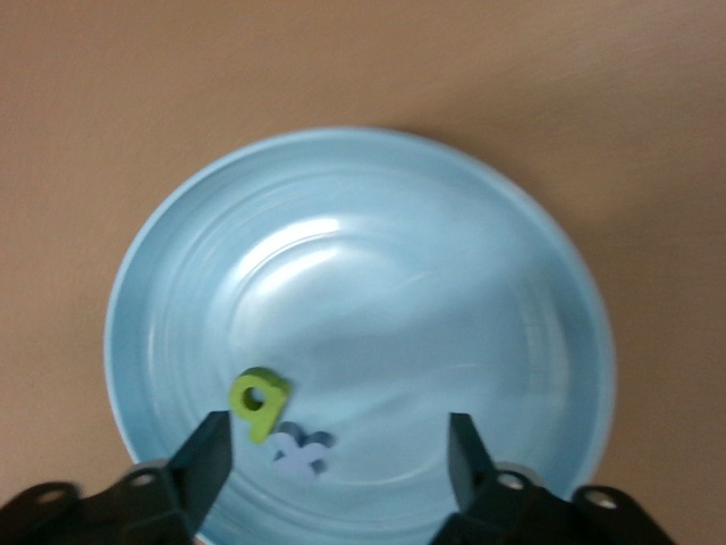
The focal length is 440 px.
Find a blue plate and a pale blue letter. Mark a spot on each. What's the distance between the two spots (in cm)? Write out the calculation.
Blue plate: at (511, 285), depth: about 17.3 cm
Pale blue letter: at (300, 452), depth: about 19.8 cm
Offset in the image plane: about 11.5 cm
Depth offset = 19.8 - 17.3 = 2.5 cm
Total distance = sqrt(offset in the image plane^2 + depth offset^2) = sqrt(11.5^2 + 2.5^2) = 11.8 cm
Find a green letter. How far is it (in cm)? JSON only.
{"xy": [261, 401], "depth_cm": 20.0}
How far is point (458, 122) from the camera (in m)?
0.170
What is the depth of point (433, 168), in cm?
15.6
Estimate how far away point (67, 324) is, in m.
0.210
